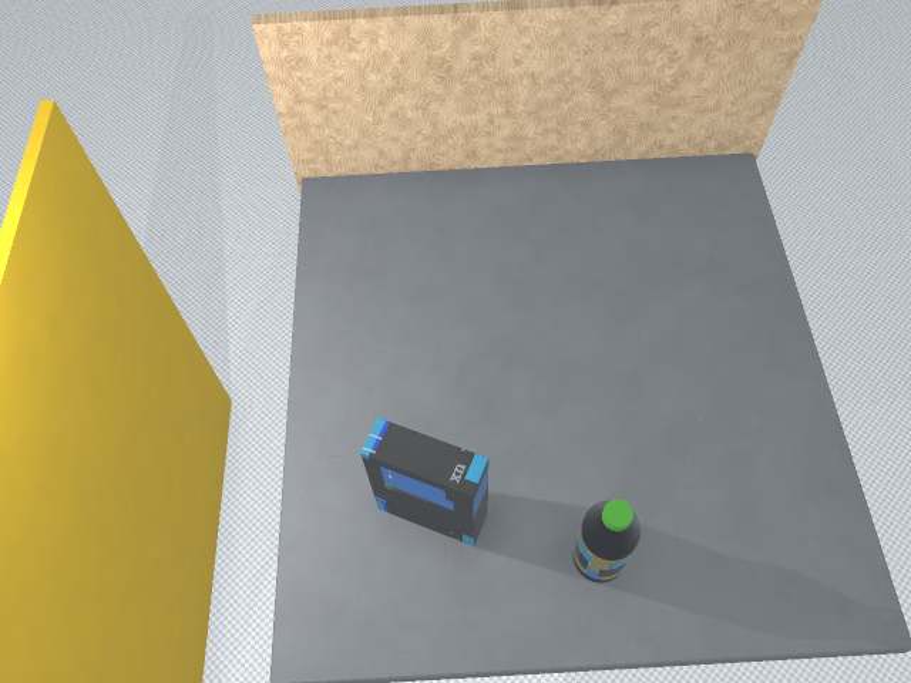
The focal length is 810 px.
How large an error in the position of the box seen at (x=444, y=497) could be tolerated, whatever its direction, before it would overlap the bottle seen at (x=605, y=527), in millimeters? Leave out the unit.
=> 111
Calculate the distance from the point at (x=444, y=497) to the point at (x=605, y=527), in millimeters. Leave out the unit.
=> 170
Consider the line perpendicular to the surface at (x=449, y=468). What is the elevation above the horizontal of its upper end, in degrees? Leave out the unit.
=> 90
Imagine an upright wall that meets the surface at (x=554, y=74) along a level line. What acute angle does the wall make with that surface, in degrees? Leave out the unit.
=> 0
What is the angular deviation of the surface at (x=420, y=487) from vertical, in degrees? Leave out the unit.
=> 0
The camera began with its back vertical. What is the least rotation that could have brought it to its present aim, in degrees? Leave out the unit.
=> 59
